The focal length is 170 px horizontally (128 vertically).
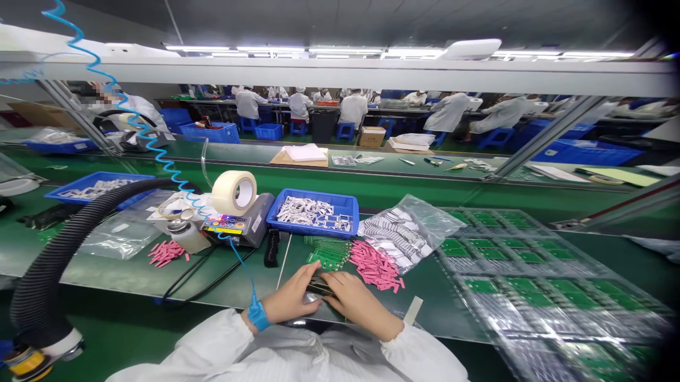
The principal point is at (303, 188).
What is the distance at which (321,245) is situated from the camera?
1.461ft

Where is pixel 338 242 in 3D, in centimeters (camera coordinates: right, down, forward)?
(9.5, 19.5, 44.8)

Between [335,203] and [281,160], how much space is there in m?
0.52

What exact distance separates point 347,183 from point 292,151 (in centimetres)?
51.0

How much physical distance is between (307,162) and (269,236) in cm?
58.4

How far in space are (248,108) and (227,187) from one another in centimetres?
387.4

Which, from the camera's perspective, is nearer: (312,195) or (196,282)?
(196,282)

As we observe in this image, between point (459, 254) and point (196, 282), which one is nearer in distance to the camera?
point (196, 282)

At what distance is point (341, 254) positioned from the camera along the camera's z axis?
0.42 meters

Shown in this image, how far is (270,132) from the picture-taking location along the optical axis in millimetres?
3600

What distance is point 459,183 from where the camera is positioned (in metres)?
0.93

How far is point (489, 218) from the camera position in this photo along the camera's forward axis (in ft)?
1.82

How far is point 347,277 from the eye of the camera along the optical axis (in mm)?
342

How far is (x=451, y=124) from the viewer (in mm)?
3237

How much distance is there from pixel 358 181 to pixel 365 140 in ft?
8.23

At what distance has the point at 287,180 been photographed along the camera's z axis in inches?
57.11

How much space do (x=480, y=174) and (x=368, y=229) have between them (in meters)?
0.92

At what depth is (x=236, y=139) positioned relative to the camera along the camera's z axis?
2.35 meters

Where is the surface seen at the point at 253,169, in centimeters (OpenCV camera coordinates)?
(-46.7, -23.8, 154.5)

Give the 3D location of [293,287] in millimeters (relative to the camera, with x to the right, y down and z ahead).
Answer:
(-19, 248, 311)
